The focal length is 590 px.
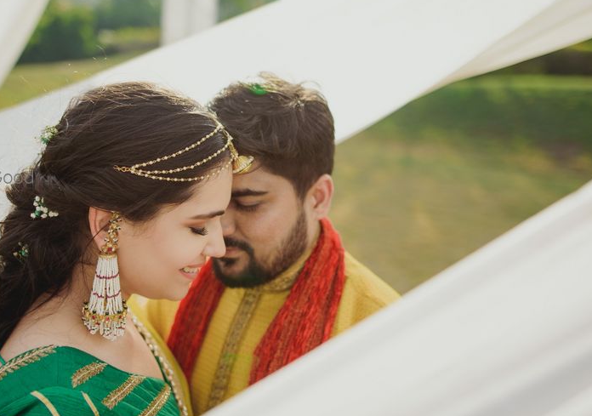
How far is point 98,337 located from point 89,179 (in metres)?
0.39

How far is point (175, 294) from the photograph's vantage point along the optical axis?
4.83ft

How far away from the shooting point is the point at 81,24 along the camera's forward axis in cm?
1250

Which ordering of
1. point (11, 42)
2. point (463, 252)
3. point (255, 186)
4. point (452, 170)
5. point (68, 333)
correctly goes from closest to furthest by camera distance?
point (68, 333), point (255, 186), point (11, 42), point (463, 252), point (452, 170)

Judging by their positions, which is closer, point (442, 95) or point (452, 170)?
point (452, 170)

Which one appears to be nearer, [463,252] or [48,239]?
[48,239]

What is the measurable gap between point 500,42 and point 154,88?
3.29 ft

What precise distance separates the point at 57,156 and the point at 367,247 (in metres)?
4.61

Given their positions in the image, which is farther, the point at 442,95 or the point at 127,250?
the point at 442,95

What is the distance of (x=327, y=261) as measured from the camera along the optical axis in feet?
6.24

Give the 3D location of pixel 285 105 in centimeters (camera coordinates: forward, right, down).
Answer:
(184, -3, -32)

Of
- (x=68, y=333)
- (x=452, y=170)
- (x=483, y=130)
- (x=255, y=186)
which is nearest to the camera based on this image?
(x=68, y=333)

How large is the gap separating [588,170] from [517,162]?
102cm

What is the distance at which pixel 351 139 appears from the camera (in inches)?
426

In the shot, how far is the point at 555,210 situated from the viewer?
831 millimetres

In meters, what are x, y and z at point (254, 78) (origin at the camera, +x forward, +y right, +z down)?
(1.94, -0.14, -0.43)

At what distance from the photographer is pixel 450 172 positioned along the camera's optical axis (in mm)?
8832

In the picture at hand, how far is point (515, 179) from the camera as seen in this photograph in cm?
858

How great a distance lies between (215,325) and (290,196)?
19.4 inches

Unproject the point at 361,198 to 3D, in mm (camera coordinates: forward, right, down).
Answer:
(7373, 826, -118)

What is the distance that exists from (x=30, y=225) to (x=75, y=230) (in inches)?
4.3

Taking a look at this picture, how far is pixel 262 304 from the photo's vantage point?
1927 mm

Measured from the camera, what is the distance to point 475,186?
8193 mm
